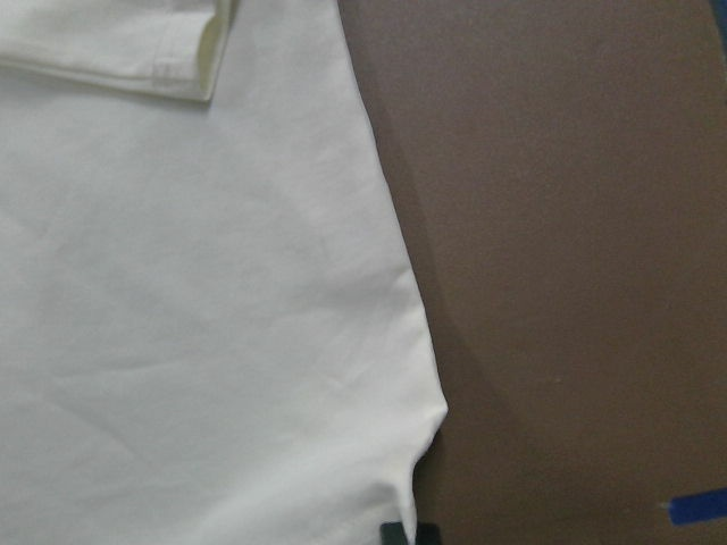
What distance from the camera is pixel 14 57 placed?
21.6 cm

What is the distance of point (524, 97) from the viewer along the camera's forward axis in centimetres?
20.0

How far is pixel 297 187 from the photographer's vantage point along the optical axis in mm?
206

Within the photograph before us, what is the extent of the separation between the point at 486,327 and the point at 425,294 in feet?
0.086

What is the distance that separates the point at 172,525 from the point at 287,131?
0.535 feet

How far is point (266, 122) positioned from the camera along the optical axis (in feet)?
0.683

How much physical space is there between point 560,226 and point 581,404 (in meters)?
0.067

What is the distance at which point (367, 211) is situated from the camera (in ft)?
0.664

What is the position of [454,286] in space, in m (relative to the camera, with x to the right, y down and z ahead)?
(0.034, 0.006, 0.201)

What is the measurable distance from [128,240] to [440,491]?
0.157 m

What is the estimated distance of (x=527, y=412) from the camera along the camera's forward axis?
197 millimetres

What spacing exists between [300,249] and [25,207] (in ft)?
0.383

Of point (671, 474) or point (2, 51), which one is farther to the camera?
point (2, 51)

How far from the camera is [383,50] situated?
8.09 inches

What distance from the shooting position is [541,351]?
0.197m

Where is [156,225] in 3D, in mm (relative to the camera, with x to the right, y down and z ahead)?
(-84, -18, 211)

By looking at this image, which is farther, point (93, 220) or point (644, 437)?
point (93, 220)

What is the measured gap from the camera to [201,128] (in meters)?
0.211

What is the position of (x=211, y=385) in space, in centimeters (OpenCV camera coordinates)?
(-6.1, 4.5, 20.8)

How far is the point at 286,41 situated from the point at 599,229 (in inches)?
5.56

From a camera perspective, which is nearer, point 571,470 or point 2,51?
point 571,470
